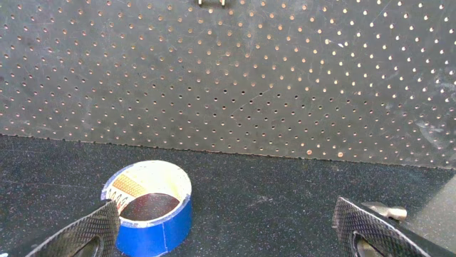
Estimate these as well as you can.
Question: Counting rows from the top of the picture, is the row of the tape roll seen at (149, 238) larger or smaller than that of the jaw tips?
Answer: larger

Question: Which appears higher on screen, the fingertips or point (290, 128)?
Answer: point (290, 128)

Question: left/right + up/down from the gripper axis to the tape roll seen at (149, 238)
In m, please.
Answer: left: 0.072; down: 0.113

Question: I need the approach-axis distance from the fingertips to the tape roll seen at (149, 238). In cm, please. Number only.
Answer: 6.6

